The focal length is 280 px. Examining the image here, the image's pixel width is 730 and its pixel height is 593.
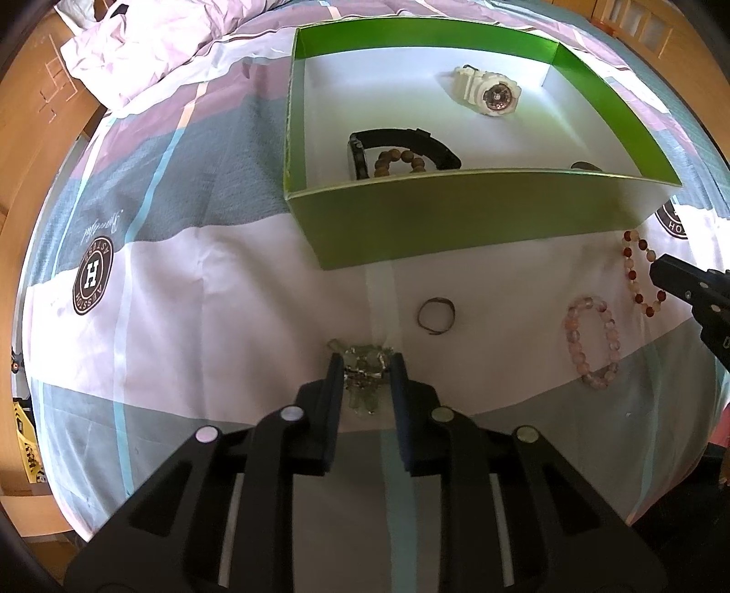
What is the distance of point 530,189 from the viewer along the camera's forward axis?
10.6cm

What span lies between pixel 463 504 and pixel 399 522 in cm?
10.9

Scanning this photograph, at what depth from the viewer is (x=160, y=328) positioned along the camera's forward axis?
15.7 centimetres

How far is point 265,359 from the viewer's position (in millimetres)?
149

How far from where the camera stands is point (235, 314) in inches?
6.21

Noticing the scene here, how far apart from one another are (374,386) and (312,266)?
0.254 feet

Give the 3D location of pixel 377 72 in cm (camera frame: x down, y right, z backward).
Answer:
(-21.3, 1.2, -21.4)

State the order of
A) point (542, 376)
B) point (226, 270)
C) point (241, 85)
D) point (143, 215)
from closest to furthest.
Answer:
point (542, 376), point (226, 270), point (143, 215), point (241, 85)

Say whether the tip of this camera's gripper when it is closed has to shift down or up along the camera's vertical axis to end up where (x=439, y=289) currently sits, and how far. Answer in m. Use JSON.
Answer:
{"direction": "up", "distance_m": 0.035}

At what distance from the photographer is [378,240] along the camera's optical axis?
13.7cm

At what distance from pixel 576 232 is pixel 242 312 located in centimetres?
23.2

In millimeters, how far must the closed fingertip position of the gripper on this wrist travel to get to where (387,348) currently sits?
20

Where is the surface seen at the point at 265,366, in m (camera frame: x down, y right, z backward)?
(0.043, -0.056, -0.147)

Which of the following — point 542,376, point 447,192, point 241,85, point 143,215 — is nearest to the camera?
point 447,192

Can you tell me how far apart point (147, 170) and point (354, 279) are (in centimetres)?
26.1

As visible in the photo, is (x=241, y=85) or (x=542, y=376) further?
(x=241, y=85)

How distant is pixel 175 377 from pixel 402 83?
1.031ft

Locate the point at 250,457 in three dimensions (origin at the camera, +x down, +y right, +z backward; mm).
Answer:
(42, -29, -58)

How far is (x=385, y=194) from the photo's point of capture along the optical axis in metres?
0.102

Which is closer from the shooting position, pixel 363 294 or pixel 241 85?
pixel 363 294

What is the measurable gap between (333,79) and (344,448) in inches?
11.86

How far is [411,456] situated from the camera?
0.217 ft

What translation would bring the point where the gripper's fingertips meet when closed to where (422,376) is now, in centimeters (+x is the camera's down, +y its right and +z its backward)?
(1.1, 3.1, -1.2)

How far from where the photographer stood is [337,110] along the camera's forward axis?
20.9cm

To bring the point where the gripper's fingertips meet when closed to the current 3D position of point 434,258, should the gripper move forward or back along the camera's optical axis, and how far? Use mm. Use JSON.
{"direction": "forward", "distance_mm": 31}

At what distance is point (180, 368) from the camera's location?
0.148 m

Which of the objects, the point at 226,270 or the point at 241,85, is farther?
the point at 241,85
